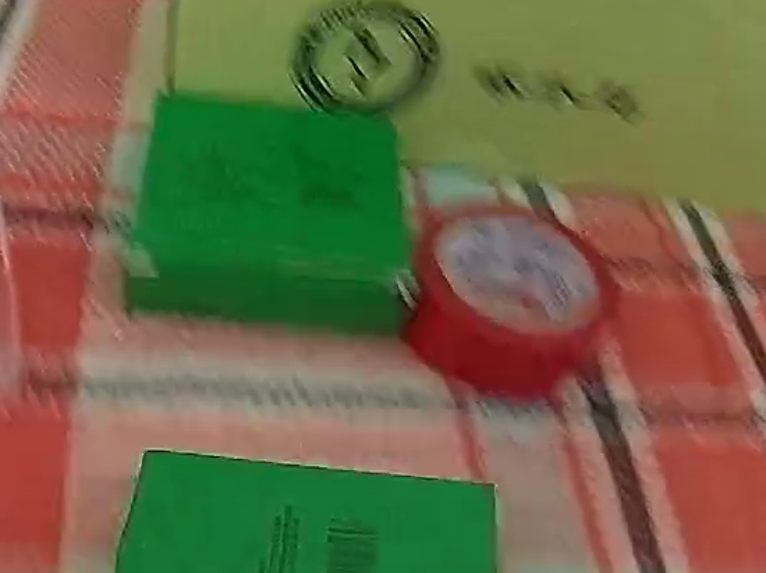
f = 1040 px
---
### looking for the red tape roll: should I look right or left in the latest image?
Right.

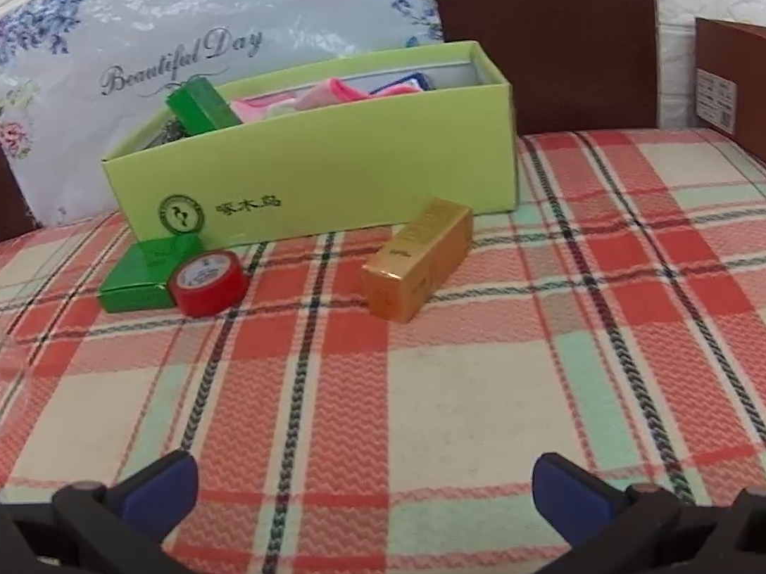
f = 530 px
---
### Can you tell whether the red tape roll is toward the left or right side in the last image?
Left.

